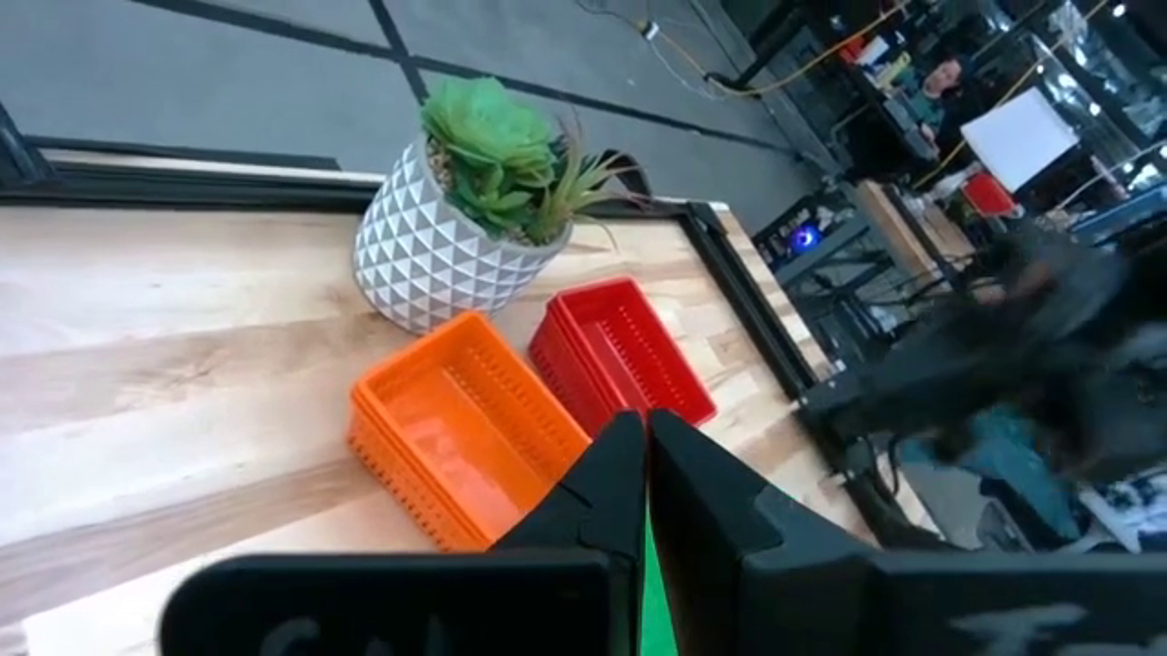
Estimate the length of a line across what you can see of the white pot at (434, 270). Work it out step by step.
Physical size ≈ 12.1 cm
Edge pixels: (371, 204), (513, 296)
Size in pixels = √((513 − 371)² + (296 − 204)²) = 169 px
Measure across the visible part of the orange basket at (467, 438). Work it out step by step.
Physical size ≈ 12.0 cm
Edge pixels: (392, 492), (528, 370)
Size in pixels = √((528 − 392)² + (492 − 370)²) = 183 px
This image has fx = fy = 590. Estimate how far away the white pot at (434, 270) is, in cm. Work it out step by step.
Distance from the camera = focal length × physical size ÷ size in pixels = 590 × 12.1 ÷ 169 = 42.2 cm
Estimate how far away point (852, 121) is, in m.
4.313
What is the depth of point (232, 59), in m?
1.652
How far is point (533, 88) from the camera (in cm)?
268.3
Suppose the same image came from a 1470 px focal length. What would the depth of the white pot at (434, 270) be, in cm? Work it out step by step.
Distance from the camera = focal length × physical size ÷ size in pixels = 1470 × 12.1 ÷ 169 = 105.2 cm
